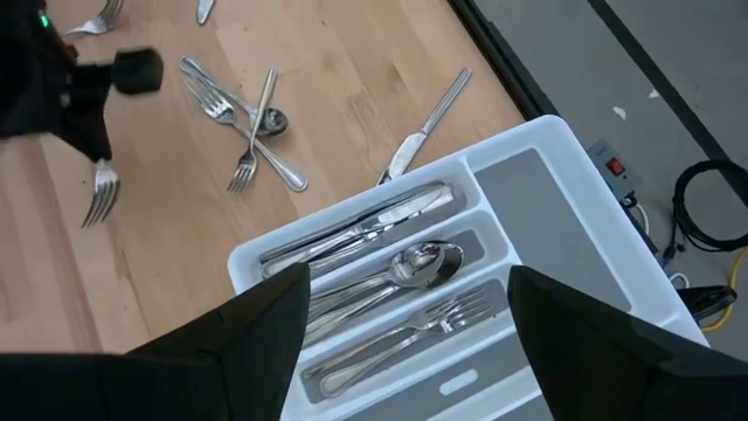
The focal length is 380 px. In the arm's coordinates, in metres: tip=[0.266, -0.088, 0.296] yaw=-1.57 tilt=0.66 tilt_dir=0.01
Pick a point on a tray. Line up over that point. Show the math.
Tray: pixel (584, 234)
Spot straight below the gripper: (388, 314)
Gap right in the image ≈ 0.219 m
Gap up in the image ≈ 0.088 m
Image right, in the arm's axes = (cos(yaw), sin(yaw)) = (cos(-1.57), sin(-1.57)) = (0.001, -1.000)
Image up, in the arm's axes = (-sin(yaw), cos(yaw)) = (1.000, 0.001)
Move = gap right × image right + gap up × image up = 0.219 × (0.001, -1.000) + 0.088 × (1.000, 0.001) = (0.088, -0.219) m
Target = tip + move = (0.266, -0.088) + (0.088, -0.219) = (0.354, -0.307) m
Length of the move = √(0.088² + (-0.219)²) = 0.236 m
Lined up before the move (within 0.02 m)? 0.236 ≥ 0.02, so no
